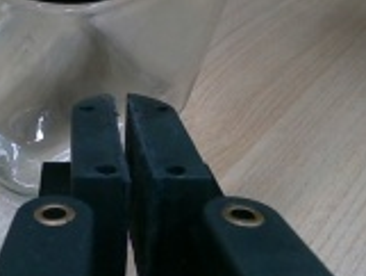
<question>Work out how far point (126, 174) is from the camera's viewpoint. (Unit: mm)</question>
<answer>84 mm.</answer>
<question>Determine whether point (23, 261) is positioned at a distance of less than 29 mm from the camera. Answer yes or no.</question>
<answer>No.</answer>
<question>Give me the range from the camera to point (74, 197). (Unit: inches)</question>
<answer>3.2 in.</answer>
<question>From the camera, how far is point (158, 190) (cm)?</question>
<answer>8.1 cm.</answer>
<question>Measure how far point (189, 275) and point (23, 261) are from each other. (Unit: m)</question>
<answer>0.033 m.</answer>
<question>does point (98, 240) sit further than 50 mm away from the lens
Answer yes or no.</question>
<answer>Yes.</answer>
